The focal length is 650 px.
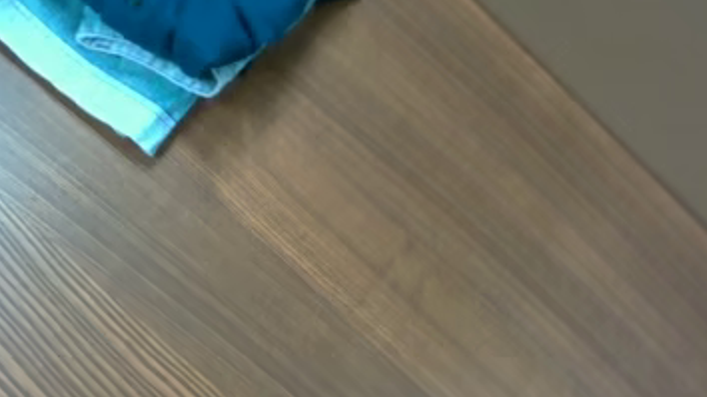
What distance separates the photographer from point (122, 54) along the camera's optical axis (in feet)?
1.618

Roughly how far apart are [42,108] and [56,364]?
20.0 centimetres

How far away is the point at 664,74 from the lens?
69.0cm

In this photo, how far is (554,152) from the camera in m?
0.726

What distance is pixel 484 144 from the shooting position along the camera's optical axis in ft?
2.245

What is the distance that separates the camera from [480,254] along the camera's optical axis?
64.2 centimetres

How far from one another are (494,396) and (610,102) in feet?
1.145

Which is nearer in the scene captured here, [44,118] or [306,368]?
[44,118]

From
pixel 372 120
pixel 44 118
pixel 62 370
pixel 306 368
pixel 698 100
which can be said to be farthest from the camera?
pixel 698 100

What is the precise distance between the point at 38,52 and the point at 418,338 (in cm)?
39.8

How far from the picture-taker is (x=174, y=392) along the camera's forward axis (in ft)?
1.548

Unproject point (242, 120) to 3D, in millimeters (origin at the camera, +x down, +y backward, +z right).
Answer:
(-68, -564, -98)

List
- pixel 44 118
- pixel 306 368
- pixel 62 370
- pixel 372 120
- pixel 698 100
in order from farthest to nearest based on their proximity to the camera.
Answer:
1. pixel 698 100
2. pixel 372 120
3. pixel 306 368
4. pixel 44 118
5. pixel 62 370

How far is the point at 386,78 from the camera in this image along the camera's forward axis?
0.651 metres

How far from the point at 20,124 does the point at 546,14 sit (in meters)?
0.529

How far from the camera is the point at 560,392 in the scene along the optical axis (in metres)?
0.639

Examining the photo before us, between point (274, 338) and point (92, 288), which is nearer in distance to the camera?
point (92, 288)

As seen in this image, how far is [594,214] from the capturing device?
726 mm

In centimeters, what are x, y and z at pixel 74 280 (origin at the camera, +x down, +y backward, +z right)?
(6.1, -46.0, -20.8)

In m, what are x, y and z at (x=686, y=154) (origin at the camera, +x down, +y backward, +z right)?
(-0.046, -0.748, 0.348)

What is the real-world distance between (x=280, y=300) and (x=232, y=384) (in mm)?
79

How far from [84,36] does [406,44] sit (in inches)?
12.81
